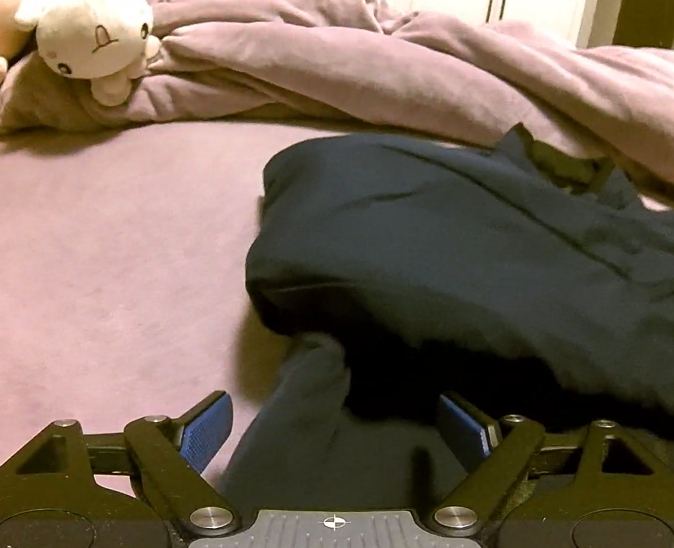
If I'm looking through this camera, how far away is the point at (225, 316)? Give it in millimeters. 248 mm
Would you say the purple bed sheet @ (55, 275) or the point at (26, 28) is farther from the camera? the point at (26, 28)
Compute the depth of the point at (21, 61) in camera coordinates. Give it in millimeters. 468 mm
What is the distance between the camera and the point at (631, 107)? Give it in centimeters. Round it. 43 cm
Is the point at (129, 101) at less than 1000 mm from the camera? yes
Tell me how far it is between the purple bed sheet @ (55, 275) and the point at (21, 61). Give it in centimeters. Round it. 51 cm
